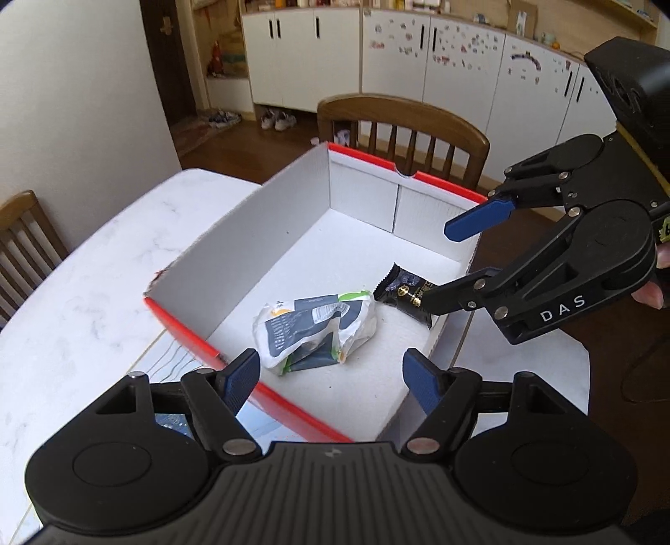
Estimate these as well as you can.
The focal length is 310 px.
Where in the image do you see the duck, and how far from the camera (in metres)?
Not visible.

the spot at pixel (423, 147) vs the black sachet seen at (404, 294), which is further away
The spot at pixel (423, 147).

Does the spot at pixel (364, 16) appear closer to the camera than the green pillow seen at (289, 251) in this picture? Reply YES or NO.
Not in frame.

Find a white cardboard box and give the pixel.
(359, 171)

